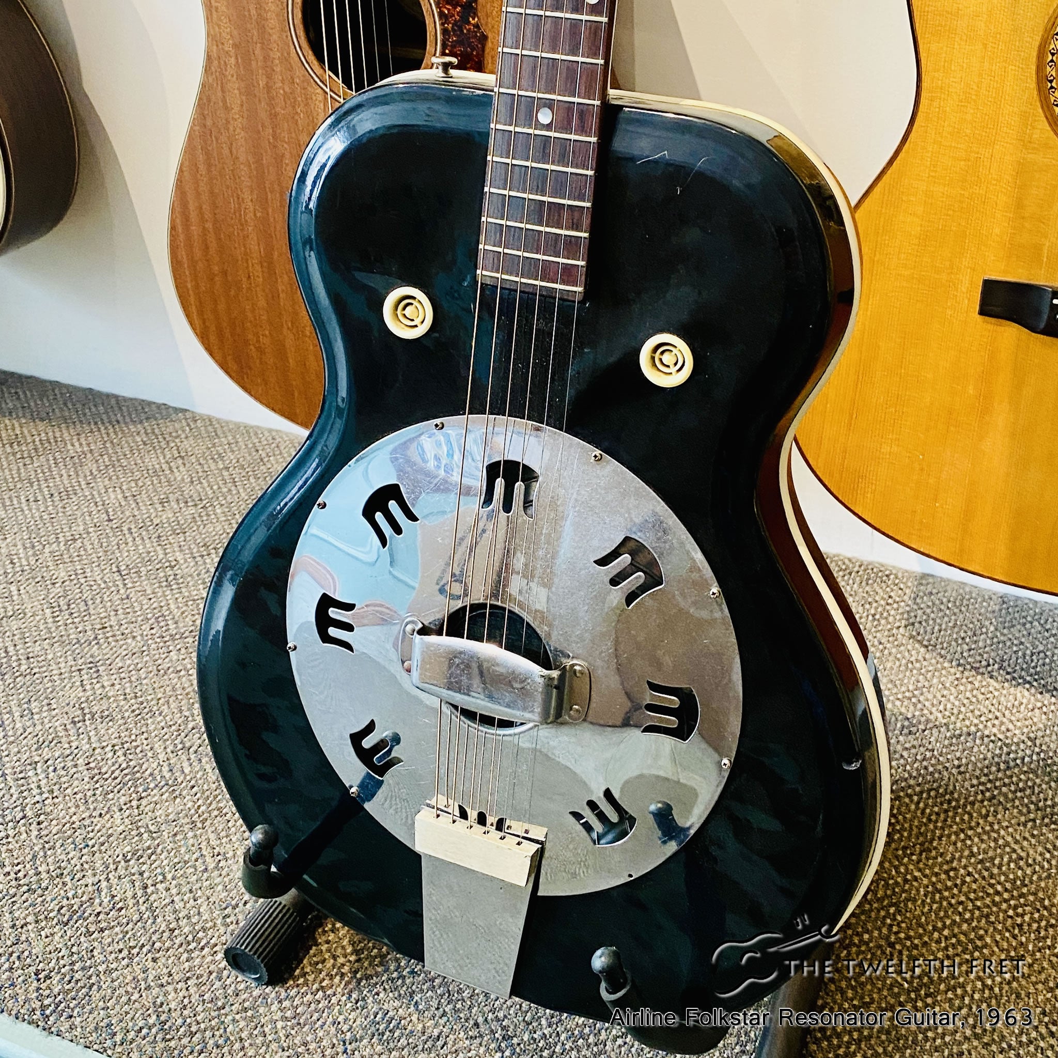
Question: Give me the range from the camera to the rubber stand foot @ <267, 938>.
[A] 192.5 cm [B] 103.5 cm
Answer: B

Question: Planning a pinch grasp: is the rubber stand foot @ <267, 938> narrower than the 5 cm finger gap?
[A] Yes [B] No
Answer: A

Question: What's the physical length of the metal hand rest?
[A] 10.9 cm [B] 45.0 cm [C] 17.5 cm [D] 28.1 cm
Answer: A

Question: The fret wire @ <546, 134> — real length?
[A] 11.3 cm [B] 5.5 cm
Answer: B

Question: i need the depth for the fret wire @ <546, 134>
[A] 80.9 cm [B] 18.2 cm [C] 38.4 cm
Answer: A

